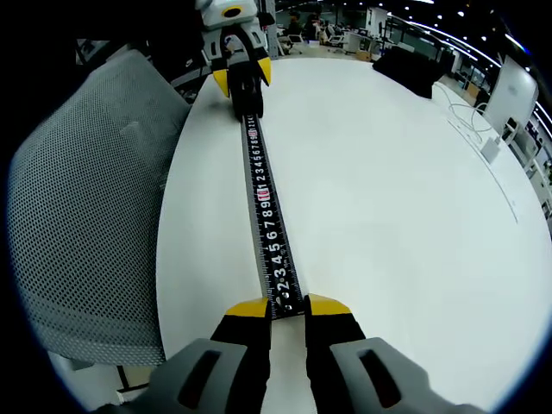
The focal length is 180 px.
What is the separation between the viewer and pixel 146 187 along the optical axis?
0.188m

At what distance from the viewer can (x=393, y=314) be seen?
0.114 m

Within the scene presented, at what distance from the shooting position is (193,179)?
0.195 m

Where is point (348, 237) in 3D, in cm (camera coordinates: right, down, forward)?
(5.7, 2.2, 15.1)

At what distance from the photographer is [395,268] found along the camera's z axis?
0.133 metres

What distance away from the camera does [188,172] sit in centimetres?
20.2

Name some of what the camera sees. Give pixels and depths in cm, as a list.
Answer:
- narrow black steel blade [263, 198]: 16.6 cm

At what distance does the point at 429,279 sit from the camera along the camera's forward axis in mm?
123

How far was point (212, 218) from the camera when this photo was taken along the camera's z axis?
0.168 m

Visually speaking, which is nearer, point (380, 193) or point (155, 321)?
point (155, 321)

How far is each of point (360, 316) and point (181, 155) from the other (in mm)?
279

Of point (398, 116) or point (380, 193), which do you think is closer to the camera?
point (380, 193)

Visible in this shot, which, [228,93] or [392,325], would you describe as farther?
[228,93]

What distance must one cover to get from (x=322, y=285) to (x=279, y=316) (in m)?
0.042

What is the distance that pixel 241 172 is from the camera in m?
0.195

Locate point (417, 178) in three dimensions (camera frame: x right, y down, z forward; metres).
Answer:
(0.168, -0.041, 0.181)

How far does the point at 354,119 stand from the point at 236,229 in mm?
236

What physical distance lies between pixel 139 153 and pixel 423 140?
43.5cm
